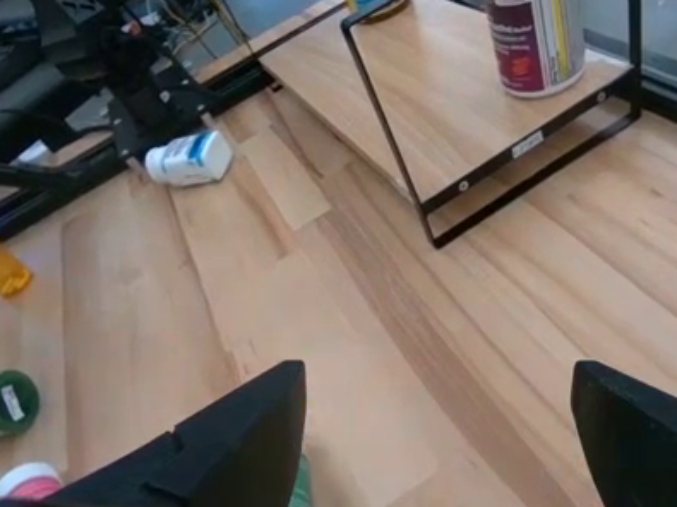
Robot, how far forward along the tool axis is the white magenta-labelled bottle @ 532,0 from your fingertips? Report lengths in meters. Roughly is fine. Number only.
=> 0.32
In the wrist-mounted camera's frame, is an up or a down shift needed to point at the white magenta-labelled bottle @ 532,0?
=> up
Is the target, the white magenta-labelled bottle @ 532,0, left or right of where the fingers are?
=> right
